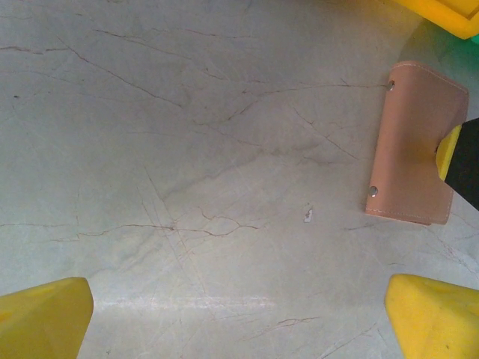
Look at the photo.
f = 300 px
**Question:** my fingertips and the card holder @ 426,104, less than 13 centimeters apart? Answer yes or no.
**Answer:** no

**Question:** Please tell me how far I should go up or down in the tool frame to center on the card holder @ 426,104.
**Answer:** up: 3.2 centimeters

